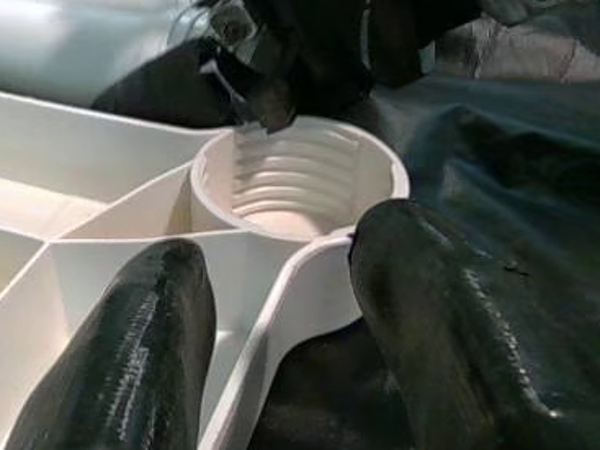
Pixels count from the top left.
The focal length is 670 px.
between pixel (17, 436) and pixel (597, 171) which is further from camera -> pixel (597, 171)
between pixel (97, 336) and pixel (59, 87) which is further from camera -> pixel (59, 87)
between pixel (298, 139) and pixel (111, 364) which is further from camera -> pixel (298, 139)
